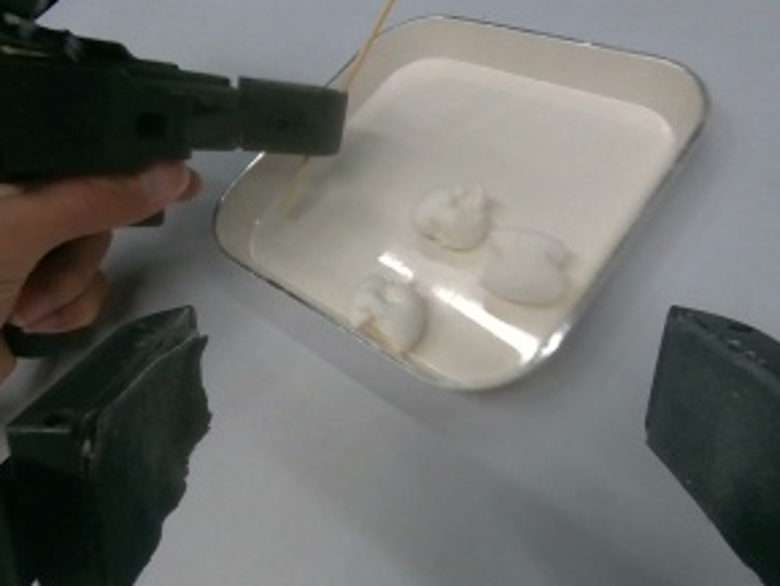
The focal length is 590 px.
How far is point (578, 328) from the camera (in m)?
0.189
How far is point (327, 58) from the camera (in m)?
0.307
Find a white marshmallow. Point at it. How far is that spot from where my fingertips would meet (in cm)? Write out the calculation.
Where the fingertips would meet: pixel (412, 344), depth ≈ 11.2 cm
White marshmallow: pixel (390, 306), depth ≈ 19.5 cm
Ahead = object depth - fingertip depth = 19.5 - 11.2 = 8.3 cm
Right of the fingertips ≈ -0.1 cm
Down from the fingertips ≈ -0.8 cm
Total distance = √(ahead² + right² + down²) = √(8.3² + (-0.1)² + (-0.8)²) = 8.3 cm
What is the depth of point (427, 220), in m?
0.209
